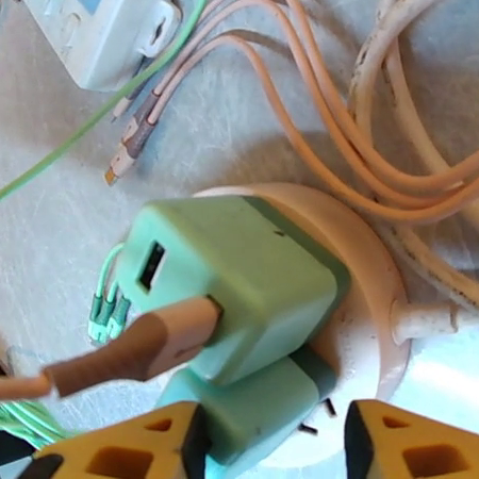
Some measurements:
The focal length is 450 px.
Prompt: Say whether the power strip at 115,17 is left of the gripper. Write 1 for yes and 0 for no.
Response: 1

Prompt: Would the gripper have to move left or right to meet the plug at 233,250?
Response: left

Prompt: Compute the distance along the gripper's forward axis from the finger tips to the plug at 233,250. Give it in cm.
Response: around 2.0 cm

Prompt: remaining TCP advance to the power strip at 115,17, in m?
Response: around 0.133 m

